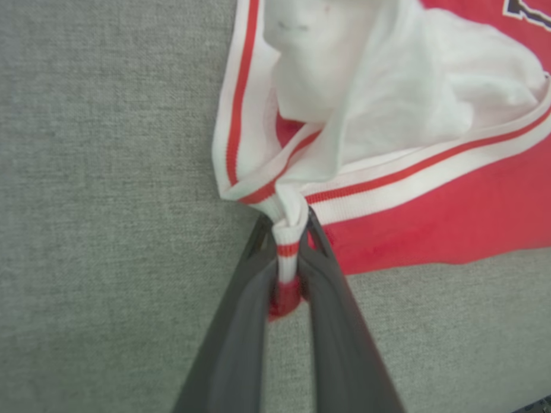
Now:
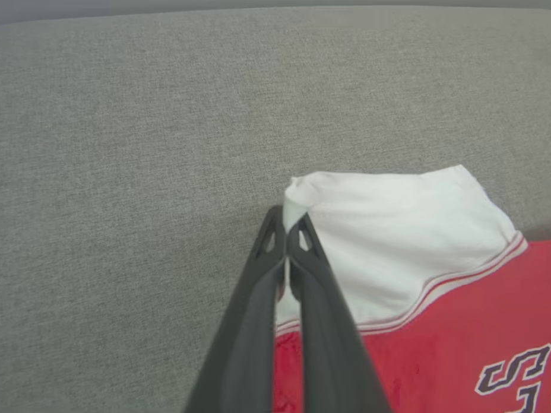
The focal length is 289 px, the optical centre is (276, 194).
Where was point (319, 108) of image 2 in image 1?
out of view
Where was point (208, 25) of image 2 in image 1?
out of view
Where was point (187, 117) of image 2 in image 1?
out of view
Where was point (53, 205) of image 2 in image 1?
out of view
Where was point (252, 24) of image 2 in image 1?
out of view
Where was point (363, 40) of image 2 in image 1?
out of view
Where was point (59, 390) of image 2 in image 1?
out of view
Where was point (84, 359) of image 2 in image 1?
out of view
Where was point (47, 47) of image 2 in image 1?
out of view
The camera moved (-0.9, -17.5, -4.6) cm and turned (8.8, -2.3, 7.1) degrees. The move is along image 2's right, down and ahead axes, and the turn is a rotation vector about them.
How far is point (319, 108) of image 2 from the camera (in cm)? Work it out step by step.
Match in image 1: out of view, so can't triangulate
Estimated depth ≈ 21.6 cm
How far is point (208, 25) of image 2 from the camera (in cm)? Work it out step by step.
Match in image 1: out of view, so can't triangulate
Estimated depth ≈ 22.5 cm
